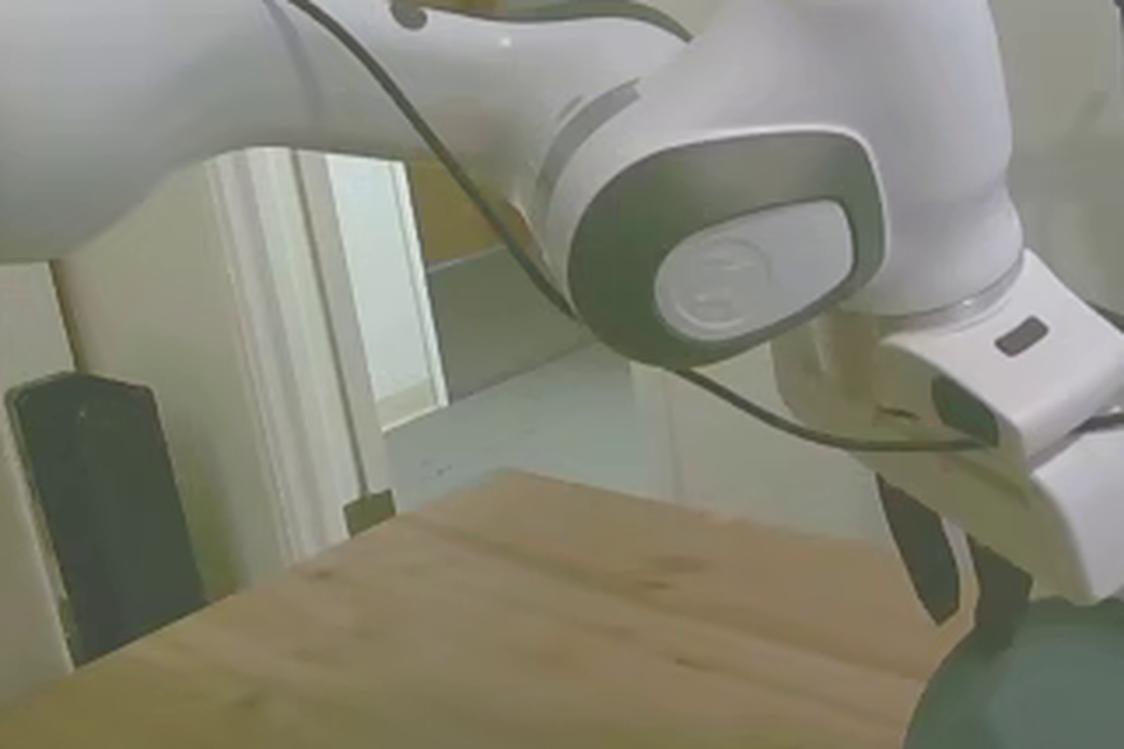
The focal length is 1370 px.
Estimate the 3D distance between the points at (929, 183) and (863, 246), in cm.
3.4
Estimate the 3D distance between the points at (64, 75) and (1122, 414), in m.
0.37
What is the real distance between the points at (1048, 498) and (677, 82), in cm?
20.1
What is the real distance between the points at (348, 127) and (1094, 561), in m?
0.32
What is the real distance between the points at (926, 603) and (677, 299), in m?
0.28
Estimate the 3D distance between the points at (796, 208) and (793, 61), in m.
0.05
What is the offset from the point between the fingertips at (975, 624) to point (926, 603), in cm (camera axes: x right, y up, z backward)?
-2.2, 0.9, -0.6
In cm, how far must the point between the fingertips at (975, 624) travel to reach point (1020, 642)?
2.9
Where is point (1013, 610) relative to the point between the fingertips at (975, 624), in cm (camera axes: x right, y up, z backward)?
0.8, 1.7, 4.7
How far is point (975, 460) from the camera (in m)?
0.55
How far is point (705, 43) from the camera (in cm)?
46.1
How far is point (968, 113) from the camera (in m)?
0.47
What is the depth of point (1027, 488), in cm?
52.5
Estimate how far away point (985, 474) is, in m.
0.54
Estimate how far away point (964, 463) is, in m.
0.55
